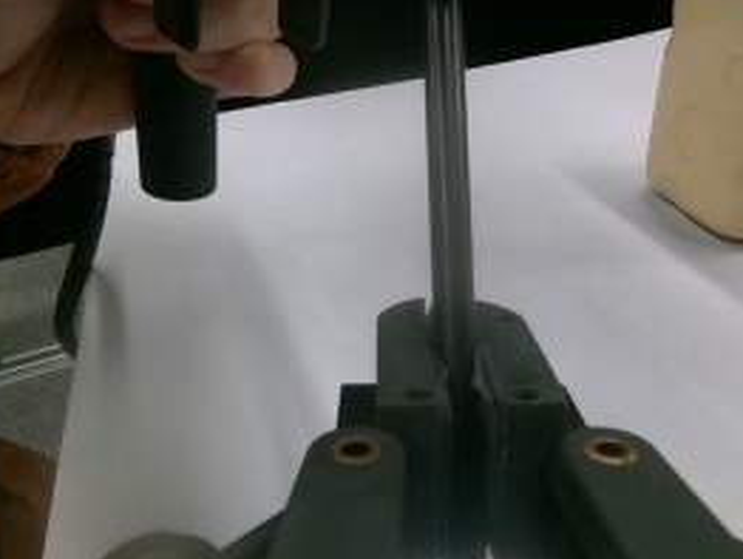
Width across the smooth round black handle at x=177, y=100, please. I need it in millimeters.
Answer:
25 millimeters.
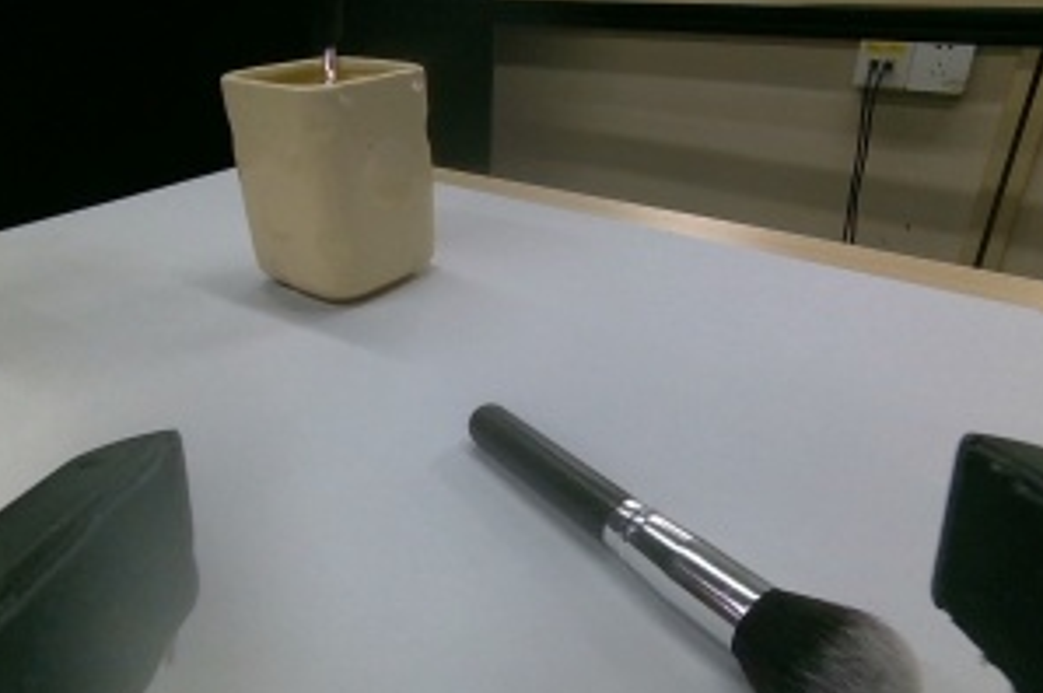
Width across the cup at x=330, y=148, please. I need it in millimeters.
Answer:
95 millimeters.
